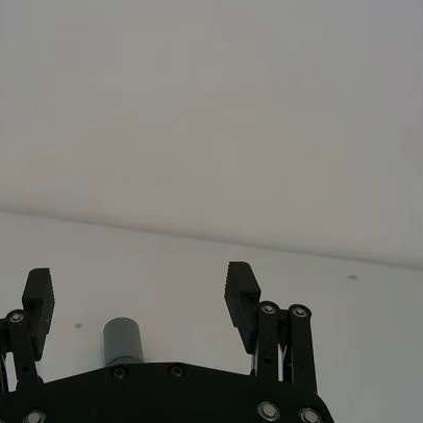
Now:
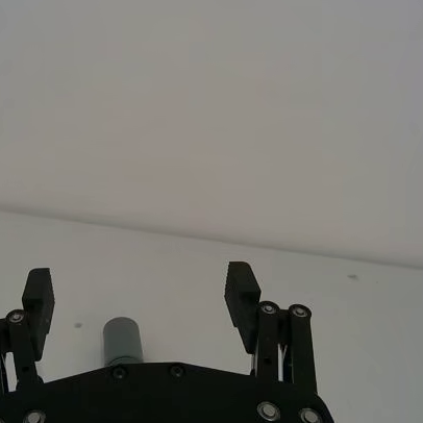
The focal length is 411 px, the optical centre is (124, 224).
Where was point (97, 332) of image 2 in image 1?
[97, 332]
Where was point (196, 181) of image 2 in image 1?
[196, 182]
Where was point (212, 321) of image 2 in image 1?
[211, 321]
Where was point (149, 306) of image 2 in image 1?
[149, 306]
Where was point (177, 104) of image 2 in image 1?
[177, 105]
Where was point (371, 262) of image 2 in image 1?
[371, 262]
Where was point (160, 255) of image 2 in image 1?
[160, 256]
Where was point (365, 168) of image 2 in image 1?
[364, 168]
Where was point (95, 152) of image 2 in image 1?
[95, 153]
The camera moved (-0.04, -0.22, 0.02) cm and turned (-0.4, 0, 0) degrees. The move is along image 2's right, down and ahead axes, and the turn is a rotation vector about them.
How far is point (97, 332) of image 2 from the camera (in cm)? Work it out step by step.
Same point in image 1: (97, 332)
Lens distortion: small
Corrected for the turn = (97, 332) rotated by (0.4, 0, 0) degrees = (97, 329)
Shift in y = 329 − 332 = -3 px, too small to triangulate
Estimated depth ≈ 31.5 cm
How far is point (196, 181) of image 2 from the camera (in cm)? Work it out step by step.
Same point in image 1: (196, 182)
Lens distortion: small
Corrected for the turn = (196, 182) rotated by (0.4, 0, 0) degrees = (196, 179)
Shift in y = 179 − 181 = -2 px, too small to triangulate
Estimated depth ≈ 42.2 cm
